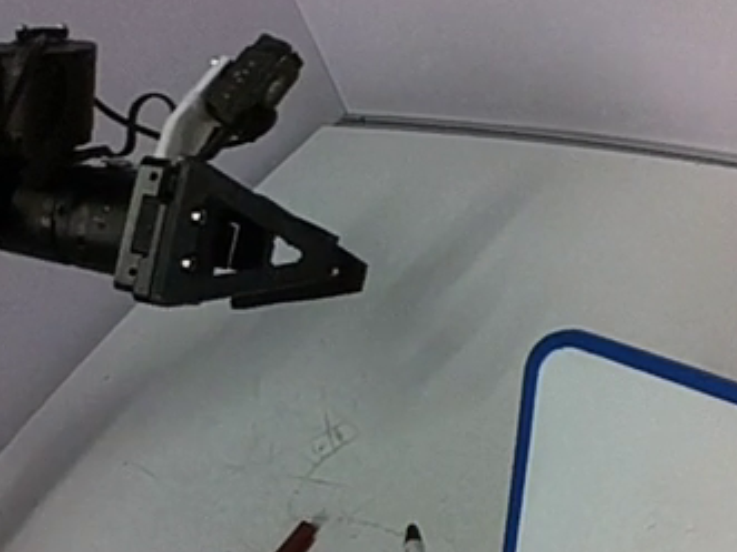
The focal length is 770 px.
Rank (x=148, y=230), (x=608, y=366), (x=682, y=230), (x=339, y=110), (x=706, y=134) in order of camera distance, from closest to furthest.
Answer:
(x=608, y=366), (x=148, y=230), (x=682, y=230), (x=706, y=134), (x=339, y=110)

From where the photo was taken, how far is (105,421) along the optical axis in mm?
661

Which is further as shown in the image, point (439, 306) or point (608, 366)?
point (439, 306)

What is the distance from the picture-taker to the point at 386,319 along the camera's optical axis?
615mm

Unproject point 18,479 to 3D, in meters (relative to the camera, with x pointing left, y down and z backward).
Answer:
(0.331, 0.182, -0.653)

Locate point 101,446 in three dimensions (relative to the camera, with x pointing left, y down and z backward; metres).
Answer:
(0.237, 0.145, -0.637)

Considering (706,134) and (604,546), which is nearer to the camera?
(604,546)

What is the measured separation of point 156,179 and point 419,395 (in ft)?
0.88

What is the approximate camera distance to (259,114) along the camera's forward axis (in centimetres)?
40.0

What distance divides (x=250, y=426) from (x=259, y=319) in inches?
5.01

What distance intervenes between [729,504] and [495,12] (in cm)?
60.1

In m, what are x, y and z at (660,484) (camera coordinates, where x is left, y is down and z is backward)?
(-0.095, 0.067, -0.231)

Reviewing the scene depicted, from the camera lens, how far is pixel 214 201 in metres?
0.33

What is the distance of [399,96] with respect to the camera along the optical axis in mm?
902

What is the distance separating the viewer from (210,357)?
0.67 m

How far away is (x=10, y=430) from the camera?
73.3cm

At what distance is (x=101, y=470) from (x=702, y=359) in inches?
18.99

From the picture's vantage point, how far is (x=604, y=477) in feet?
0.81

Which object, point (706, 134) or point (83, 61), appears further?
point (706, 134)

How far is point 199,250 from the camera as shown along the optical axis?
34.1 centimetres

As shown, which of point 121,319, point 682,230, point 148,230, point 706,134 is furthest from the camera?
point 121,319

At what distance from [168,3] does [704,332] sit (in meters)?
0.63

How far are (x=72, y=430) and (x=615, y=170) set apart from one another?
1.797 ft
